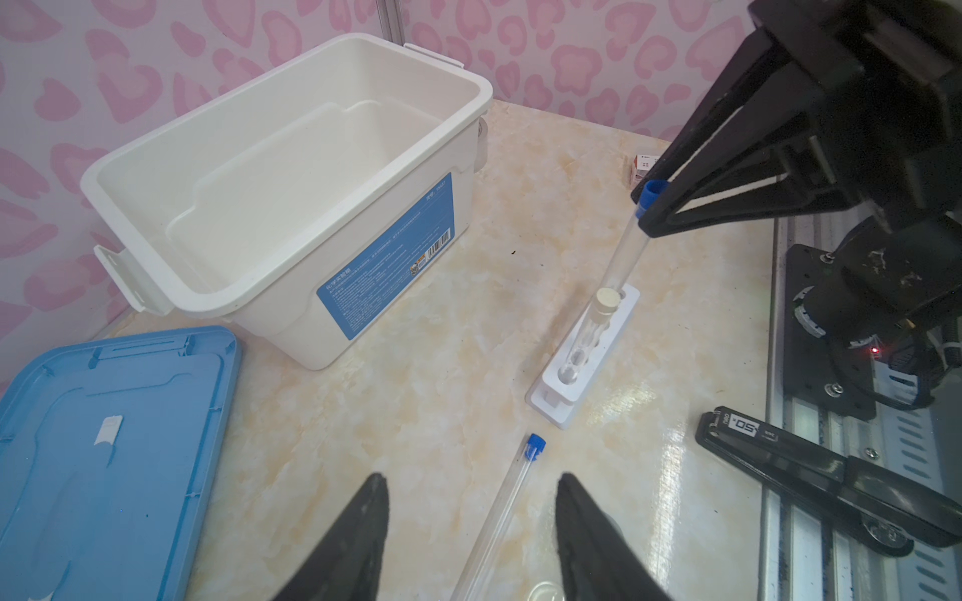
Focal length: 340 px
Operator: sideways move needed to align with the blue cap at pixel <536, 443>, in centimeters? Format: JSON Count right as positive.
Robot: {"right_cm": 6.7}
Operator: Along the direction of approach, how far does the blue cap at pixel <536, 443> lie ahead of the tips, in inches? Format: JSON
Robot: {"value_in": 6.4}
